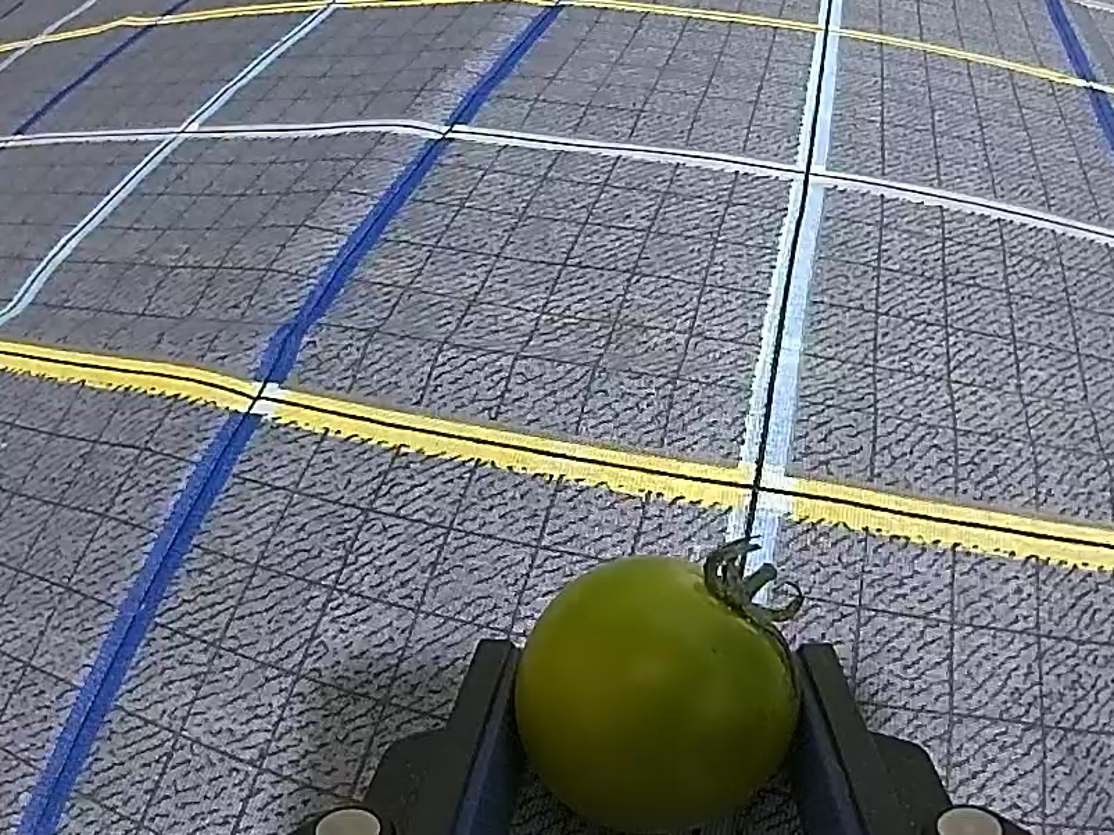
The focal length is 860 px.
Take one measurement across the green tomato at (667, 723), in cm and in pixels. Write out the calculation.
True size ≈ 3.6 cm
Edges: (641, 556), (685, 832)
Apparent size = √((685 − 641)² + (832 − 556)²) = 279 px
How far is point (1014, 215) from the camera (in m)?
0.210
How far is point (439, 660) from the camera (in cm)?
13.0
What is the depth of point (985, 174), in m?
0.222
